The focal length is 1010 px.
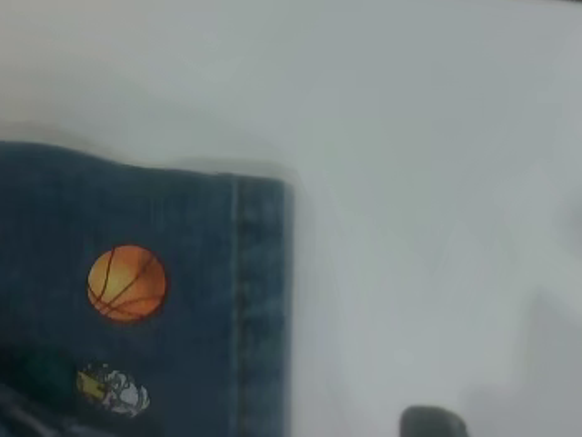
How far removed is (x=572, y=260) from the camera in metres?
0.366

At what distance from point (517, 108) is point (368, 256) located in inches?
3.11

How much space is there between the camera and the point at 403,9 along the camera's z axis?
38.9 centimetres

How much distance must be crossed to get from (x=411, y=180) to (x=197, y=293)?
0.297ft

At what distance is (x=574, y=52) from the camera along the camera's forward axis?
1.234 ft

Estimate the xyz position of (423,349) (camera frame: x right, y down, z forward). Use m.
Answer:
(0.049, 0.048, 0.371)

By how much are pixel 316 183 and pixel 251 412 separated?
0.295 ft

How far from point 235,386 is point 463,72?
0.145 meters

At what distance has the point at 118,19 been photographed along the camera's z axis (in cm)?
40.8

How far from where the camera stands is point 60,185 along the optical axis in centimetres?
38.7

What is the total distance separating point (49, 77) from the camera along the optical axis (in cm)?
40.9

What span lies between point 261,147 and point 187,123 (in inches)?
1.24

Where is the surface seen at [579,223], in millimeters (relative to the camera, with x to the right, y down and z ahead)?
(105, 2, 368)

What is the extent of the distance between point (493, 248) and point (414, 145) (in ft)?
0.160

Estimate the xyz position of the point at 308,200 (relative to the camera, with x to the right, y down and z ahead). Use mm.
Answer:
(7, -7, 385)

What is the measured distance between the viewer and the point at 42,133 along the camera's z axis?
40.4 cm

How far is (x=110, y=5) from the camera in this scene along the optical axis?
410 millimetres

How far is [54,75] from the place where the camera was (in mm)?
409
